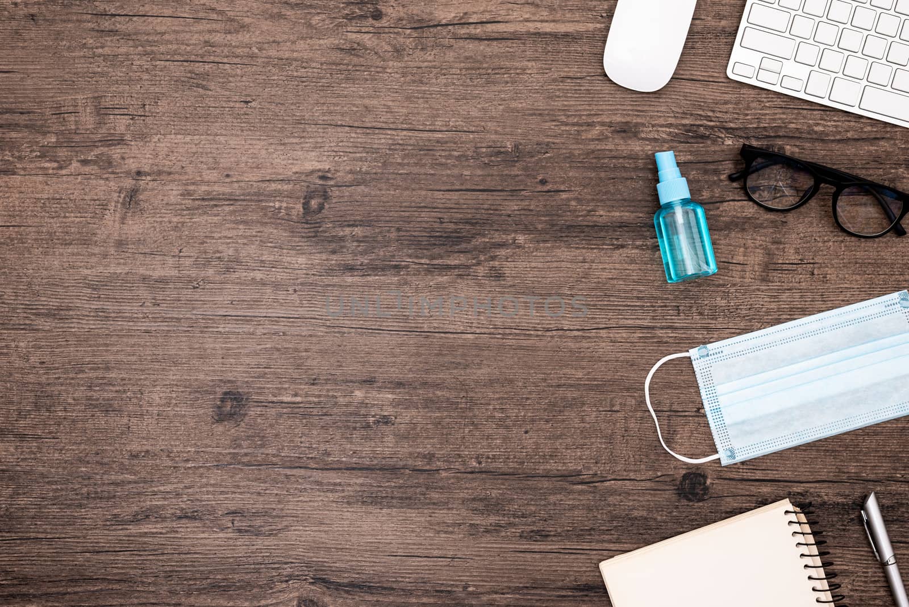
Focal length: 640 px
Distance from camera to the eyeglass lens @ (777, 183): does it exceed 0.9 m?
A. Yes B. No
B
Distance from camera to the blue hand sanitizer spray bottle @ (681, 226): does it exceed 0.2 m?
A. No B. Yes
B
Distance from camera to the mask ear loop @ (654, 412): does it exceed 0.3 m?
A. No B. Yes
B
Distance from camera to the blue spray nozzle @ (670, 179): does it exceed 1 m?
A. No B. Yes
A
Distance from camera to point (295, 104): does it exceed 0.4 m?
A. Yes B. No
A
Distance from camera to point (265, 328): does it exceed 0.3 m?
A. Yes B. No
A
